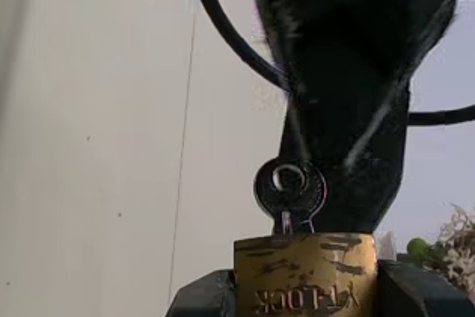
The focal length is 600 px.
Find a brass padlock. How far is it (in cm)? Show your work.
Location: (306, 284)
Endpoints: (238, 307), (372, 303)
Size in pixels = √((372 − 238)² + (307 − 303)²) = 134 px
Actual size ≈ 2.1 cm
Distance from the camera = focal length × actual size ÷ size in pixels = 600 × 2.1 ÷ 134 = 9.4 cm
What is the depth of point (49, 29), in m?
0.29
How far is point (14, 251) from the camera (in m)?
0.24
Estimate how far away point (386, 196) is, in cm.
13.5
